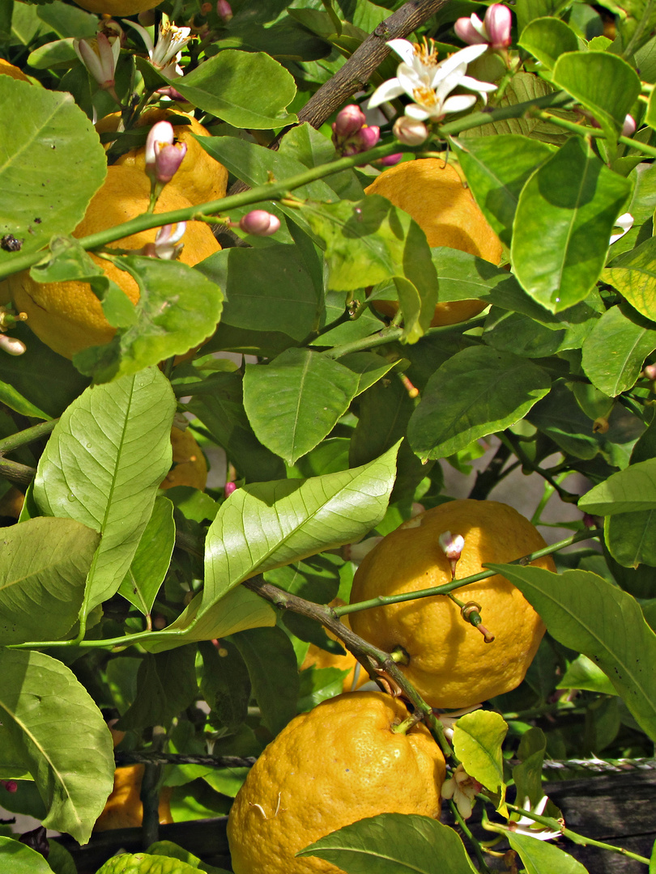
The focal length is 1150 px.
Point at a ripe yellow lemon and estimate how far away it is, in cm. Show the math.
Position in the image: (77, 299)
Endpoints: (36, 336), (173, 188)
Span in pixels = sqrt((173 - 36)**2 + (336 - 188)**2) = 202 px
Real span ~ 7.7 cm
Depth = focal length * real span / span in pixels = 1150 * 7.7 / 202 = 43.8 cm
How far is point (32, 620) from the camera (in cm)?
42.3
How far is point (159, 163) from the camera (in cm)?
39.8
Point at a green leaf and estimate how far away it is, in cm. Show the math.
Position in the image: (109, 469)
Endpoints: (83, 611), (127, 377)
Span in pixels = sqrt((127 - 83)**2 + (611 - 377)**2) = 238 px
Real span ~ 9.2 cm
Depth = focal length * real span / span in pixels = 1150 * 9.2 / 238 = 44.5 cm
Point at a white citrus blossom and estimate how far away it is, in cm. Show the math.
Position in the image: (431, 80)
Endpoints: (376, 88), (495, 85)
Span in pixels = sqrt((495 - 376)**2 + (88 - 85)**2) = 119 px
Real span ~ 4.0 cm
Depth = focal length * real span / span in pixels = 1150 * 4.0 / 119 = 38.7 cm
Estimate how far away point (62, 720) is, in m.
0.43
